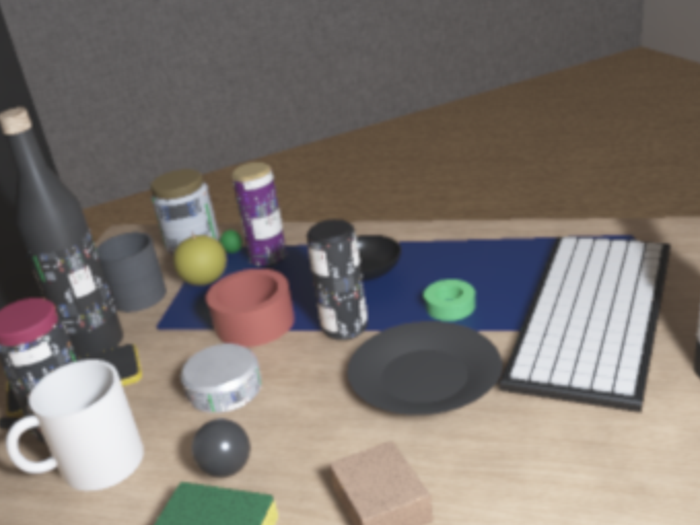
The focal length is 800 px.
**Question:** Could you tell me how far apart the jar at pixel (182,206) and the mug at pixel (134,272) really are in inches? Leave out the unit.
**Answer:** 5.3

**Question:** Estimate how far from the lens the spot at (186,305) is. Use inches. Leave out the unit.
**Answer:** 40.4

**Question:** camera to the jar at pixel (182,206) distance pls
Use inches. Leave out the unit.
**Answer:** 43.2

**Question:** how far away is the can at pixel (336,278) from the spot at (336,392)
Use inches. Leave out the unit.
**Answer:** 4.8

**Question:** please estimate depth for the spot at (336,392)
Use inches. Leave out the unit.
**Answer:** 33.1

